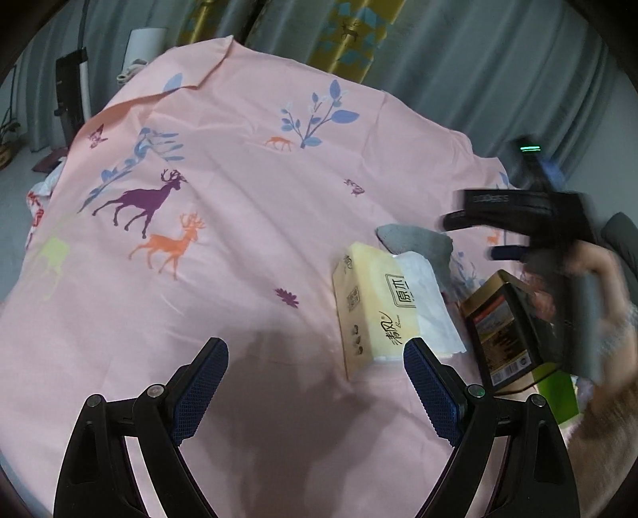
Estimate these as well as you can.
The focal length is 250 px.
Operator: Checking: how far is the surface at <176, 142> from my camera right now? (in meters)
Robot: 0.317 m.
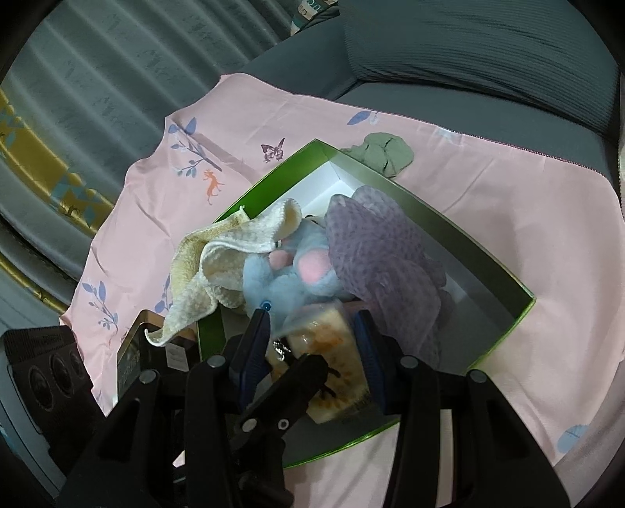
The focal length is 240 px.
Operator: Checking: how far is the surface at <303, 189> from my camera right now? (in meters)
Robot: 0.292 m.
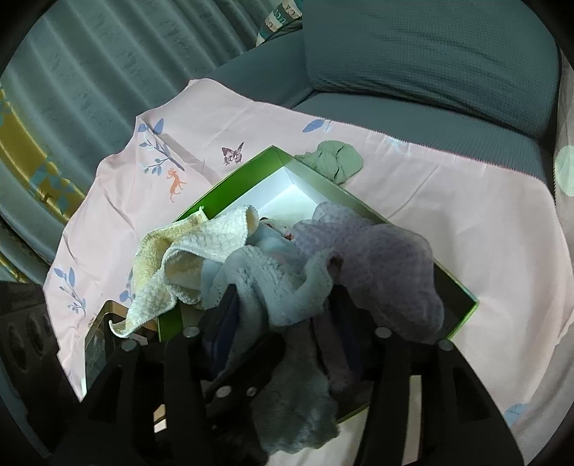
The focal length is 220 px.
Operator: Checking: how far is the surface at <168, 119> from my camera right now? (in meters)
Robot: 0.447 m.
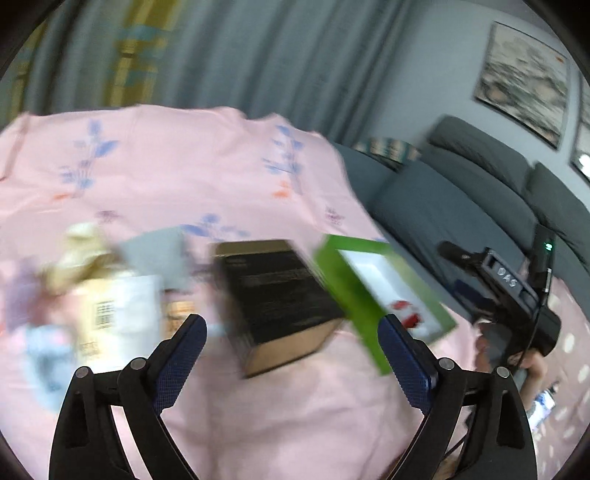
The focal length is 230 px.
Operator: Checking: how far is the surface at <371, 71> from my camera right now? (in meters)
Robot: 0.986 m.
